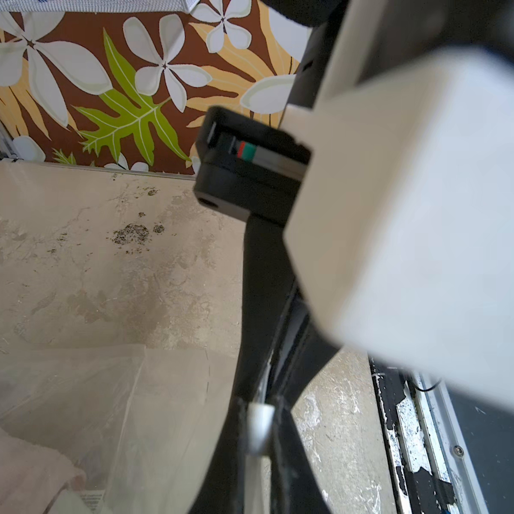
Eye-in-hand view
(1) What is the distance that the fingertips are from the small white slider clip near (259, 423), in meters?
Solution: 0.008
